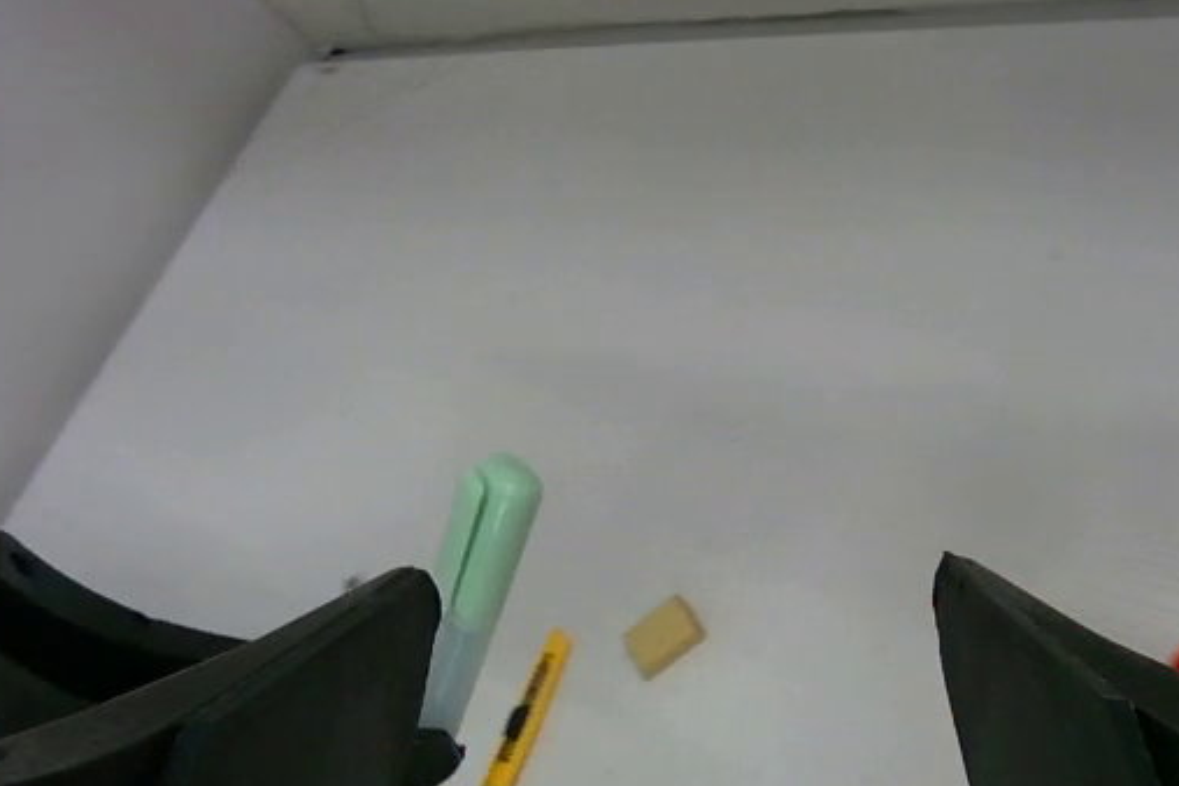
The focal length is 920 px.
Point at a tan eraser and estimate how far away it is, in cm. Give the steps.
Pixel: (668, 633)
Edges: (633, 659), (692, 614)
Span in pixels = √((692 - 633)² + (659 - 614)²) = 74 px
Physical span ≈ 3.4 cm
Depth = focal length × physical span / span in pixels = 920 × 3.4 / 74 = 42.3 cm
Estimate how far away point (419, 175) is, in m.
0.69
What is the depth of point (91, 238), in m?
0.78
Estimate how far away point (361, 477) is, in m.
0.57
